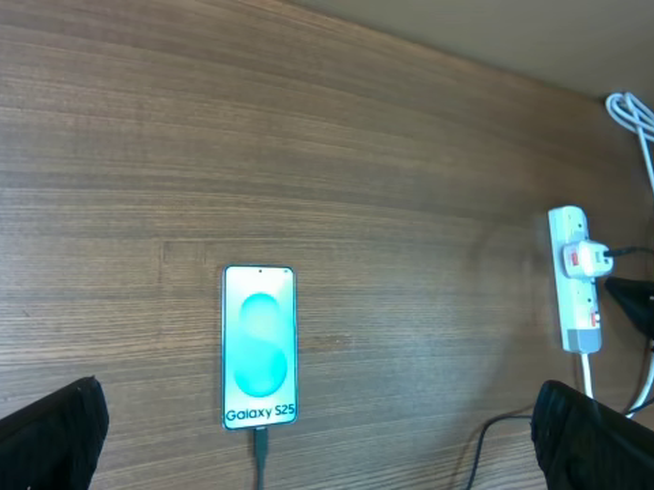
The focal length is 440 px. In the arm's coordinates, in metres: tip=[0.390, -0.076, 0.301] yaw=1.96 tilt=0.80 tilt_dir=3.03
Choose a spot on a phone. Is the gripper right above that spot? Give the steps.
Phone: pixel (260, 339)
Going straight down, the gripper lands at: (160, 359)
Error right in the image: about 0.087 m
Error up in the image: about 0.019 m
Image right, in the arm's axes = (cos(yaw), sin(yaw)) = (cos(1.96), sin(1.96)) = (-0.379, 0.925)
Image up, in the arm's axes = (-sin(yaw), cos(yaw)) = (-0.925, -0.379)
Move = error right * image right + error up * image up = 0.087 * (-0.379, 0.925) + 0.019 * (-0.925, -0.379) = (-0.051, 0.073) m
New position = tip + move = (0.390, -0.076) + (-0.051, 0.073) = (0.339, -0.003) m
Length of the move = sqrt((-0.051)^2 + 0.073^2) = 0.089 m
Lined up (within 0.02 m)? 0.089 >= 0.02, so no
